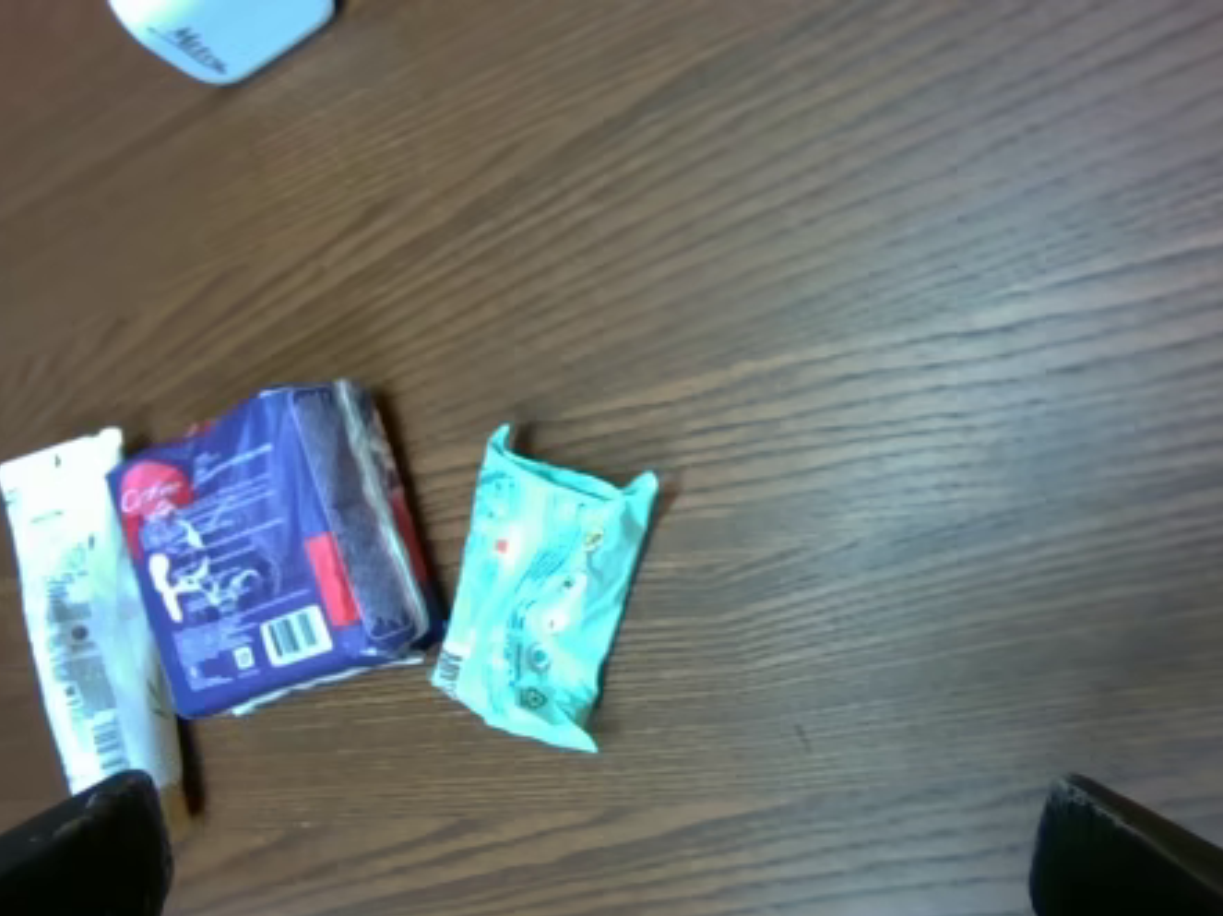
Q1. If a gripper meant to grasp the rightmost of the teal packet at column 557, row 529 or the white Pantene tube at column 219, row 40 in the image slipped onto the other one, which did it end up grasping?
[1] the teal packet [2] the white Pantene tube
A1. 2

Q2. After rotating the image 360 degrees, does the white Pantene tube at column 219, row 40 appear to the left of the teal packet at column 557, row 529?
[1] yes [2] no
A2. 1

Q3. Using screen coordinates where y increases downward, is the dy needed to move a cursor from the white Pantene tube at column 219, row 40 to the teal packet at column 557, row 529 positive or negative?
[1] negative [2] positive
A3. 2

